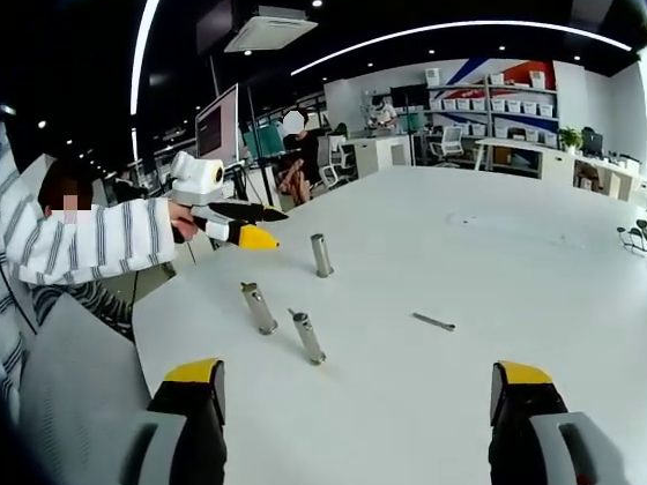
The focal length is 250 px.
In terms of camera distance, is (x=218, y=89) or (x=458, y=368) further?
(x=218, y=89)

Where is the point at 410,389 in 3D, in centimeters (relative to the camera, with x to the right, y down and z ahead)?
(7.4, 12.9, 17.6)

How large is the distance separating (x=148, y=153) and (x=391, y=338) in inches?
222.49

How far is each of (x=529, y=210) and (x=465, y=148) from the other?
466.8cm

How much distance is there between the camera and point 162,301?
0.400 metres

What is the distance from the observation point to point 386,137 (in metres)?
3.487

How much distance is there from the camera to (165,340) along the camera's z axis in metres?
0.297

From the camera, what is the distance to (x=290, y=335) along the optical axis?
0.273 meters

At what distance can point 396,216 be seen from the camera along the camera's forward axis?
0.533 meters

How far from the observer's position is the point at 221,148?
68.6 cm

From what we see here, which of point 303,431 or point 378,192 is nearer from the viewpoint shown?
point 303,431

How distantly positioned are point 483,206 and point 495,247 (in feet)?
0.708

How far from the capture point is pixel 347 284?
343mm

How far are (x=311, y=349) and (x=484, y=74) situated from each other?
19.189 ft

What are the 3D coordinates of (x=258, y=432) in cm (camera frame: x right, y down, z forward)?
(-6.3, 16.5, 16.3)

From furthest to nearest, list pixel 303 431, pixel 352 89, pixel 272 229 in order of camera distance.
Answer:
pixel 352 89, pixel 272 229, pixel 303 431

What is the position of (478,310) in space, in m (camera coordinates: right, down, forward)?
(0.180, 0.077, 0.236)

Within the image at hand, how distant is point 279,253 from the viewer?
479mm

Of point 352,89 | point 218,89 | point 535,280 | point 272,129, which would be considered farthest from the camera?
point 352,89

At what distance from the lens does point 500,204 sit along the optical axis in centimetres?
49.6

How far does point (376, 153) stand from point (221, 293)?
3298 mm

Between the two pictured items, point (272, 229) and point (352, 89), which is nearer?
point (272, 229)

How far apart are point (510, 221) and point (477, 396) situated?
0.418 m
